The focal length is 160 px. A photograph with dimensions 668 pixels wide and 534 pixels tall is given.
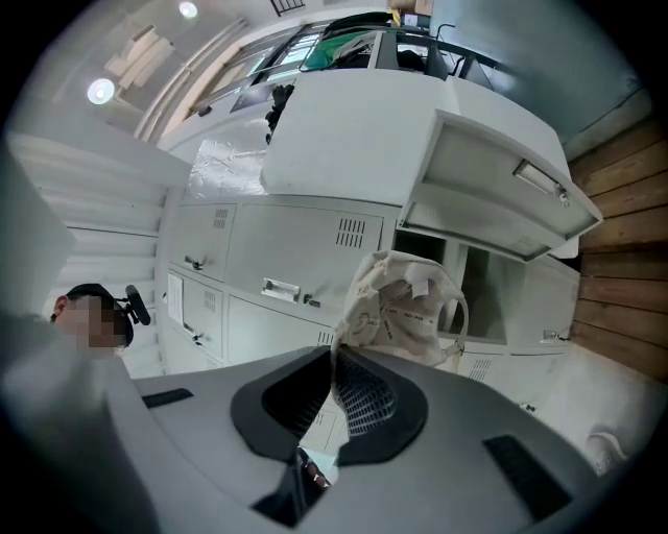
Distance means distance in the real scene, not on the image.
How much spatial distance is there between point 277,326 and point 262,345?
0.09 metres

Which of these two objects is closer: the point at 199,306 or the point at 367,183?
the point at 367,183

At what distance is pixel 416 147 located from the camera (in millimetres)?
290

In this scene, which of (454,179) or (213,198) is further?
(213,198)

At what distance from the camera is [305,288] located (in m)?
0.38

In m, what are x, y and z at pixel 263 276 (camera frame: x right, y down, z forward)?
(-0.198, 0.025, 0.412)

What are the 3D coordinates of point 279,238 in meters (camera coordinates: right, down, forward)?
(-0.151, -0.079, 0.406)

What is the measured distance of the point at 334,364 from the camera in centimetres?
10.1

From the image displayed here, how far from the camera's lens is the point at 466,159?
158mm

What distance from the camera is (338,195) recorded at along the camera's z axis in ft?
1.22

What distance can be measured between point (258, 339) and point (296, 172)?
19.05 inches

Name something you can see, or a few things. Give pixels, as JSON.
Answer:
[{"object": "open locker", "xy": [491, 283]}, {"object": "cap", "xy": [407, 308]}]

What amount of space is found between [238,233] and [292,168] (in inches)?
10.06

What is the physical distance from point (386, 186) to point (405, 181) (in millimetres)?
43

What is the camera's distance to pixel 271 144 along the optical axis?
1.172ft

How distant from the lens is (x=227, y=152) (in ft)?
1.82

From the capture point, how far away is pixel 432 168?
19.5 centimetres
